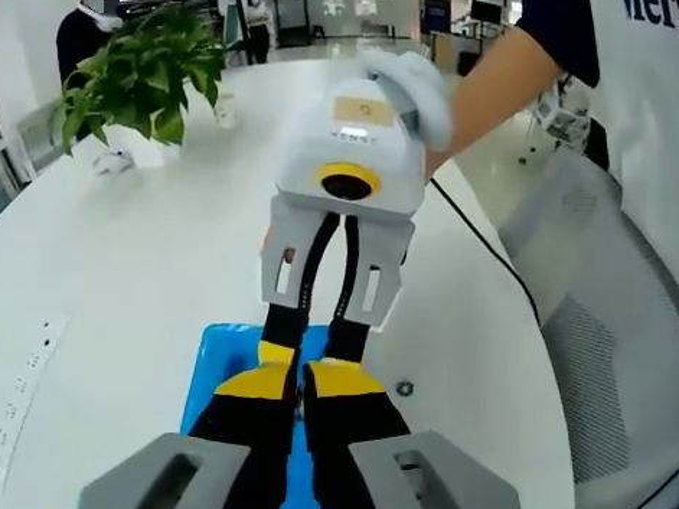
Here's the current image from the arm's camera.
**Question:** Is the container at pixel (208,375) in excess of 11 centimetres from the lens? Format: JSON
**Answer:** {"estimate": true}

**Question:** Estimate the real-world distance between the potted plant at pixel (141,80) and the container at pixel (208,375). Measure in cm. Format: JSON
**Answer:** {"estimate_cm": 46.4}

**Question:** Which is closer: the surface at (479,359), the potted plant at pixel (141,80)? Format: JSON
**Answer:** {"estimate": "surface at (479,359)"}

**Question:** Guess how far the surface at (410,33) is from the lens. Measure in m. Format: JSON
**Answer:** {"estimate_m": 4.732}

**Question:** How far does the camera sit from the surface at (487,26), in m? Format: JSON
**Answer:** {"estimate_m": 3.504}

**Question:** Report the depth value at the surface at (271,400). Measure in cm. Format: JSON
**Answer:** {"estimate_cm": 8.2}

